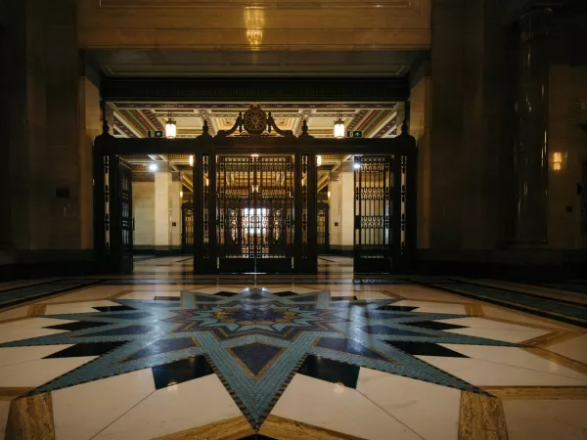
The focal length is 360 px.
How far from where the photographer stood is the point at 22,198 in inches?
230

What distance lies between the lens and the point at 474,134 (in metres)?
6.59

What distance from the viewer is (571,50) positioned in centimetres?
647

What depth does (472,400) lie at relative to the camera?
1619 mm

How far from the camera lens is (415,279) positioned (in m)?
6.29

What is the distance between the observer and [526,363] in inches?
85.0

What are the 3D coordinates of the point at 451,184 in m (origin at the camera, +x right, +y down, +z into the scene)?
(2.87, -0.65, 6.82)

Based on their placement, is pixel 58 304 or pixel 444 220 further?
pixel 444 220

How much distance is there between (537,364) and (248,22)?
21.6ft

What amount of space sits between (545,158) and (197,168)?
6.04m

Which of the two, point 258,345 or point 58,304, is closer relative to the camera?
point 258,345

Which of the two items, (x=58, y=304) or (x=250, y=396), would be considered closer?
(x=250, y=396)

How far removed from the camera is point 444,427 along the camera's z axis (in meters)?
1.38

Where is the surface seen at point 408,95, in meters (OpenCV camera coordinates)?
(2.43, -2.67, 7.89)

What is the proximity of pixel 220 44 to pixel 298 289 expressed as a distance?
15.3 ft

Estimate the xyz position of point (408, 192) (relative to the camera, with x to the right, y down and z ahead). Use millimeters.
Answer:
(2252, -551, 7306)

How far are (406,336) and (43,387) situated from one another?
7.31 feet

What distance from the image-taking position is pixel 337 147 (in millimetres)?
7361

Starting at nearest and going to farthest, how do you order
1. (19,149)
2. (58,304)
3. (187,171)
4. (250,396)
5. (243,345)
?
(250,396), (243,345), (58,304), (19,149), (187,171)

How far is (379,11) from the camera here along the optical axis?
6698 mm

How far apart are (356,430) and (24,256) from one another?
6.63 meters

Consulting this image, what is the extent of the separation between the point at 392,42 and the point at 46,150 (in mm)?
6627

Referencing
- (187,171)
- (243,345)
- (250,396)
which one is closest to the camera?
(250,396)
